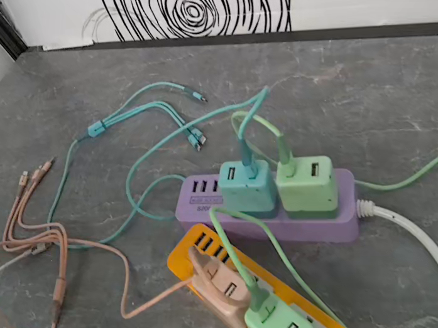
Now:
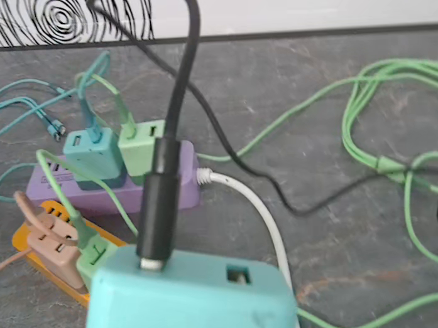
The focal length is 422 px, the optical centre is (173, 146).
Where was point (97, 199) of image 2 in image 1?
[248, 227]
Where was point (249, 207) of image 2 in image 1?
[421, 252]
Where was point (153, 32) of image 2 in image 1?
[291, 24]
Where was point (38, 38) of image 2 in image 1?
[169, 32]
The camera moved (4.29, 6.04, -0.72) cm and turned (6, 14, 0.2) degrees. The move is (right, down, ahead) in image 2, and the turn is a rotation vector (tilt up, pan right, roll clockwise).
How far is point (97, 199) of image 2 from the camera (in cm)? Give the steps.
In image 1: (248, 227)
Lens distortion: small, but non-square pixels can throw off triangulation
Depth ~ 37.1 cm
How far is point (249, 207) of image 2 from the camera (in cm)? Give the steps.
In image 1: (421, 252)
Lens distortion: small, but non-square pixels can throw off triangulation
Depth ~ 35.6 cm
